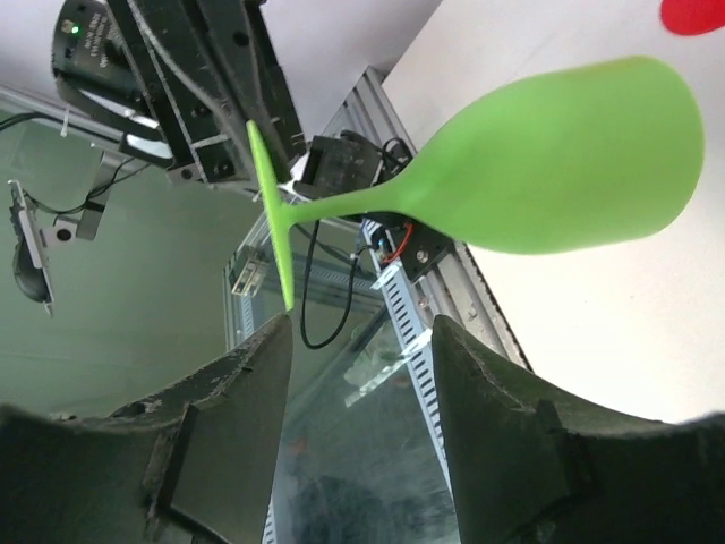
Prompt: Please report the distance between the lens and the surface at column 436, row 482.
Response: approx. 43.0 centimeters

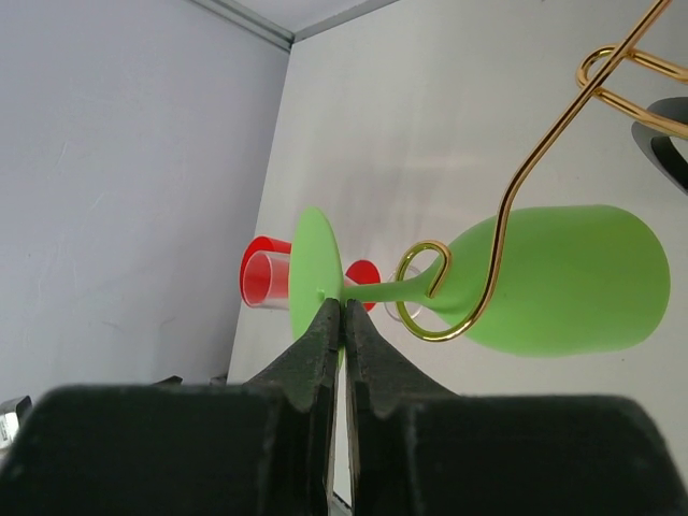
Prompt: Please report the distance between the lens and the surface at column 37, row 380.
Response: approx. 69.9 centimeters

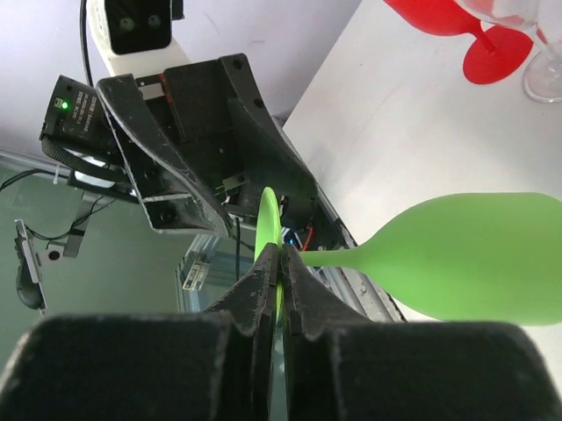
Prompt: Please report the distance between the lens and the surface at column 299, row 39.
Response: approx. 70.0 centimeters

